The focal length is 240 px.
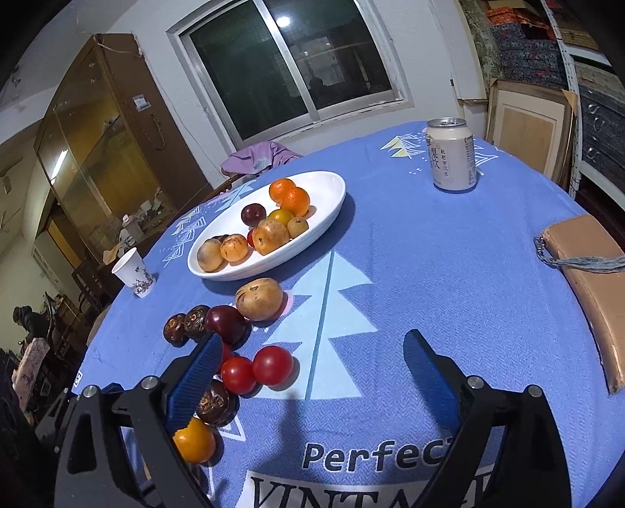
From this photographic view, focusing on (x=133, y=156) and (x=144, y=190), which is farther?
(x=144, y=190)

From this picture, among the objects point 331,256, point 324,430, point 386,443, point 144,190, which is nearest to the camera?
point 386,443

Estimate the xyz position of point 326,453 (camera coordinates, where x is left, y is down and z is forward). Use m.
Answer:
(-0.008, 0.118, 0.118)

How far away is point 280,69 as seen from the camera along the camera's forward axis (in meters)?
1.092

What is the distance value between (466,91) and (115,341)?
70.90 inches

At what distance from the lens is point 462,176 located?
0.245 metres

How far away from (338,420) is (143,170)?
57.65 inches

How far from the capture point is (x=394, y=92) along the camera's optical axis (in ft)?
3.654

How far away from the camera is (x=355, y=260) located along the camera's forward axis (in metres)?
0.246

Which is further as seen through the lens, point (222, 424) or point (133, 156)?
point (133, 156)

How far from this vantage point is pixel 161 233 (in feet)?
3.525

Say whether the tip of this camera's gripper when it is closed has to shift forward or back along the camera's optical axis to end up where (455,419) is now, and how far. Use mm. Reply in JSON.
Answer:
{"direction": "back", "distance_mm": 72}

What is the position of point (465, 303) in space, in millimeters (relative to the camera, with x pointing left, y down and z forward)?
(-117, 28, 159)

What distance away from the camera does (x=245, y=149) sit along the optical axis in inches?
44.13

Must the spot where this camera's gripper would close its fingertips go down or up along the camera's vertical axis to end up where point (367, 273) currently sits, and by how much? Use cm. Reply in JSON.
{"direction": "up", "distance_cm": 3.0}

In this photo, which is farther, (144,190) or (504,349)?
(144,190)

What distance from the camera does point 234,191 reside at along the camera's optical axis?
627 millimetres

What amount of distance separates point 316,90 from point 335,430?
157.0cm

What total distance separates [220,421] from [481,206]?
341mm

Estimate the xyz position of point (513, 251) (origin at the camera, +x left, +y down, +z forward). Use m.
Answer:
(-0.184, -0.014, 0.166)

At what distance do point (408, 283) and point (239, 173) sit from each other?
3.871ft

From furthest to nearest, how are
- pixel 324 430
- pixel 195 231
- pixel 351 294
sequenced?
pixel 195 231
pixel 351 294
pixel 324 430

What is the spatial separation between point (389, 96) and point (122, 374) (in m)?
1.663

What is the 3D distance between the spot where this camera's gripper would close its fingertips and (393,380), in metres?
0.066

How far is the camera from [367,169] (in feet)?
1.342

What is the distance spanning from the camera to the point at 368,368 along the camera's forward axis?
156mm

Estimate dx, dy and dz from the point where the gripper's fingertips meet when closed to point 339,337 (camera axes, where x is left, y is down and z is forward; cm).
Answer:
(-1.9, 1.9, 5.7)
